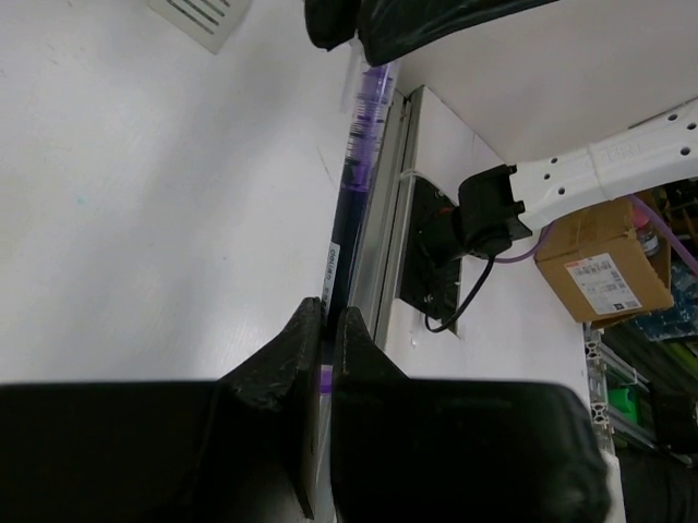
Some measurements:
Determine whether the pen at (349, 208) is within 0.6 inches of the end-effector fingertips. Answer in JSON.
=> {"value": false}
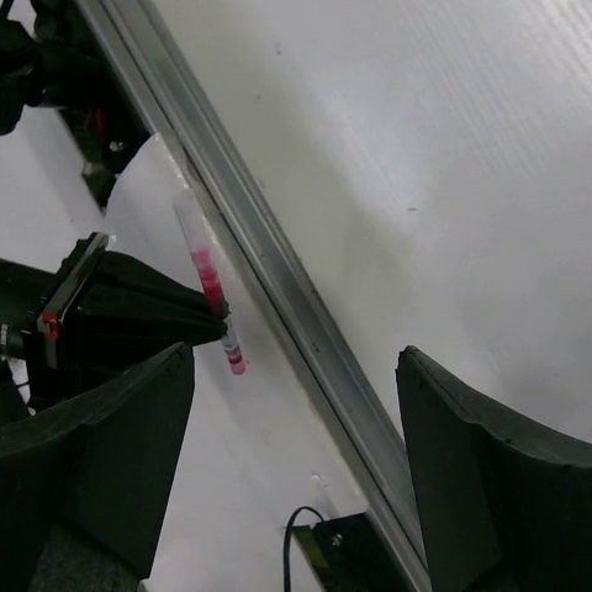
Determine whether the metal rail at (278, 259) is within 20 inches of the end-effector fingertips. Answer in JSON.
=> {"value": true}
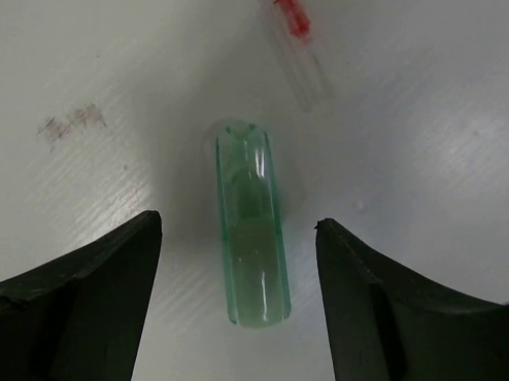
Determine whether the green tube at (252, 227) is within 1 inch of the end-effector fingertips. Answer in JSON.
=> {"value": true}
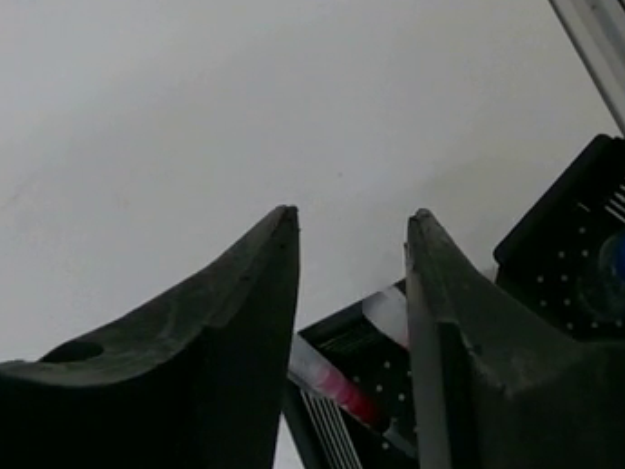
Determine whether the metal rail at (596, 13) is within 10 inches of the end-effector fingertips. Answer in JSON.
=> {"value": false}
